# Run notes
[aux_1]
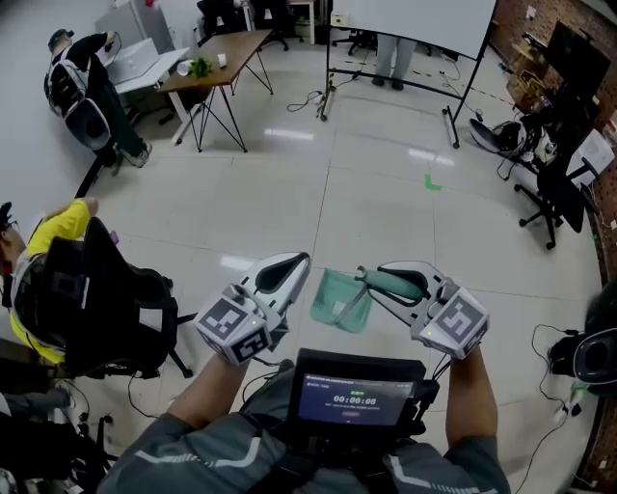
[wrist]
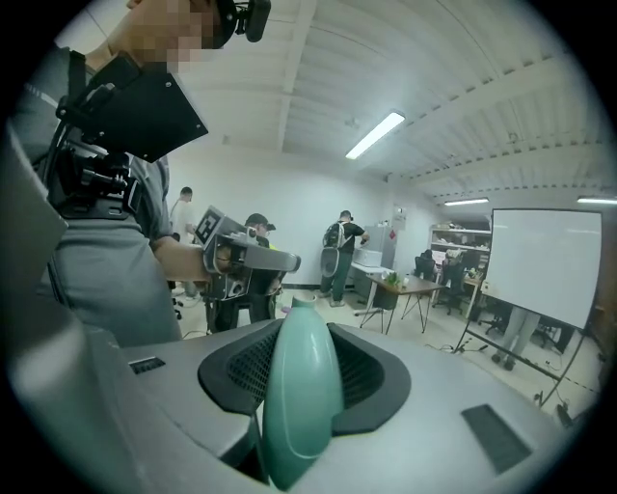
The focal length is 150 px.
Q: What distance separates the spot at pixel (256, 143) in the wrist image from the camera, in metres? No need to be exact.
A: 3.4
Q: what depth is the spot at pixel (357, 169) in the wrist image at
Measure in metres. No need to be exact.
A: 4.0
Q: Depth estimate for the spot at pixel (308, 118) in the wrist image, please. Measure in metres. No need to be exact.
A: 2.5
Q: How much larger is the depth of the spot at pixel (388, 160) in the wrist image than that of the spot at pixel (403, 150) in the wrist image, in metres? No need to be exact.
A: 0.7
